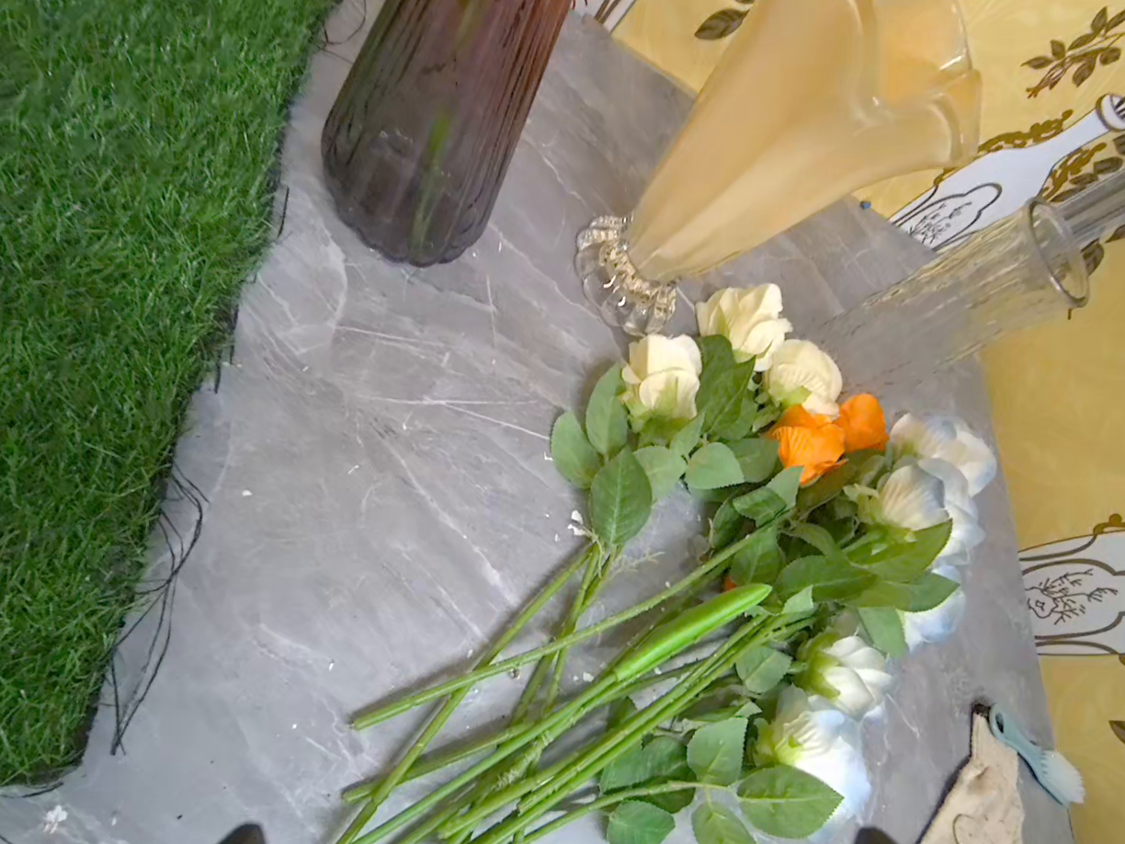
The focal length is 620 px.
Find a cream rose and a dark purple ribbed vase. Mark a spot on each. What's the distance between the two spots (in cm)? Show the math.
Cream rose: pixel (664, 370), depth ≈ 41.1 cm
Dark purple ribbed vase: pixel (430, 108), depth ≈ 30.0 cm
Offset in the image plane ≈ 16.4 cm
Depth offset = 41.1 - 30.0 = 11.1 cm
Straight-line distance = √(offset in the image plane² + depth offset²) = √(16.4² + 11.1²) = 19.8 cm
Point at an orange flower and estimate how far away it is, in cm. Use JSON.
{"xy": [811, 439], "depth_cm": 46.9}
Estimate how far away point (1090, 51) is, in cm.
59.0
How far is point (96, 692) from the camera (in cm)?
24.7
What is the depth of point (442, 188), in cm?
33.8
